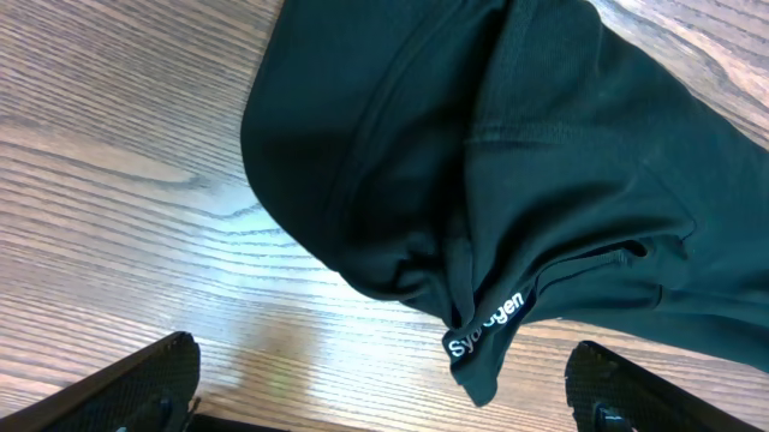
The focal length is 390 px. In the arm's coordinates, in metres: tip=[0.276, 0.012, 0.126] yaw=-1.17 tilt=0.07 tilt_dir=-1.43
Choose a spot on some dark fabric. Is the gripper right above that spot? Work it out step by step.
Dark fabric: at (489, 161)
Where the gripper would land: (368, 171)
Offset right in the picture ≈ 0.057 m
Offset up in the picture ≈ 0.013 m
Picture right, in the arm's axes = (cos(yaw), sin(yaw)) = (cos(-1.17), sin(-1.17)) = (0.390, -0.921)
Picture up, in the arm's axes = (-sin(yaw), cos(yaw)) = (0.921, 0.390)
Move = offset right × picture right + offset up × picture up = 0.057 × (0.390, -0.921) + 0.013 × (0.921, 0.390) = (0.034, -0.047) m
Goal = tip + move = (0.276, 0.012) + (0.034, -0.047) = (0.310, -0.035) m
Distance to move = √(0.034² + (-0.047)²) = 0.058 m
Lined up (within 0.02 m)? 0.058 ≥ 0.02, so no
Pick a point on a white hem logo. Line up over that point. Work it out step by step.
White hem logo: at (463, 347)
Where the gripper would land: (368, 171)
Offset right in the picture ≈ 0.049 m
Offset up in the picture ≈ -0.086 m
Picture right, in the arm's axes = (cos(yaw), sin(yaw)) = (cos(-1.17), sin(-1.17)) = (0.390, -0.921)
Picture up, in the arm's axes = (-sin(yaw), cos(yaw)) = (0.921, 0.390)
Move = offset right × picture right + offset up × picture up = 0.049 × (0.390, -0.921) + (-0.086) × (0.921, 0.390) = (-0.060, -0.079) m
Goal = tip + move = (0.276, 0.012) + (-0.060, -0.079) = (0.216, -0.067) m
Distance to move = √((-0.060)² + (-0.079)²) = 0.099 m
Lined up already (within 0.02 m)? 0.099 ≥ 0.02, so no
